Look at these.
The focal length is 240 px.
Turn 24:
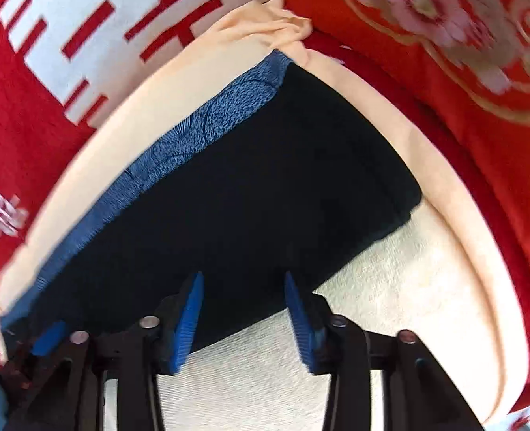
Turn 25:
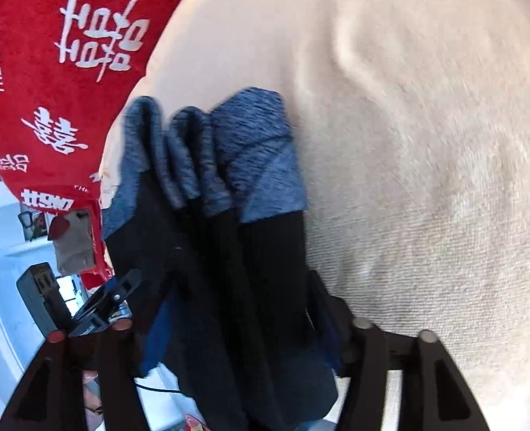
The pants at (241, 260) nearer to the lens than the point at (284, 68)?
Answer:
Yes.
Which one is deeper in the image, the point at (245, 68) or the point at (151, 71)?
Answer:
The point at (151, 71).
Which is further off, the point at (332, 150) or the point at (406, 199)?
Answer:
The point at (332, 150).
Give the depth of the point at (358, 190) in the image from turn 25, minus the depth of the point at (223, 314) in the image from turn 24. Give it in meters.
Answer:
-0.049 meters.
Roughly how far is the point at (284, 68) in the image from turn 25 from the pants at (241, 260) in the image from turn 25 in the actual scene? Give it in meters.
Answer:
About 0.108 meters.
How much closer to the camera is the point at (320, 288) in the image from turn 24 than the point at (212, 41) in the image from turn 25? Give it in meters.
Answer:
0.029 meters.
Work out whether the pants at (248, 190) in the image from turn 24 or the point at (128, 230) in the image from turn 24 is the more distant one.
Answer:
The point at (128, 230) in the image from turn 24.
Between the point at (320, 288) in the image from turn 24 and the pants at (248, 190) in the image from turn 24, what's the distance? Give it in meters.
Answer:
About 0.078 meters.
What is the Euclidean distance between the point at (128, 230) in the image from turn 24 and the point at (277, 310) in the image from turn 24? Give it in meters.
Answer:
About 0.140 meters.
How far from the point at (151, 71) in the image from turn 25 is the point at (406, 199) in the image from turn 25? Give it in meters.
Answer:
About 0.369 meters.
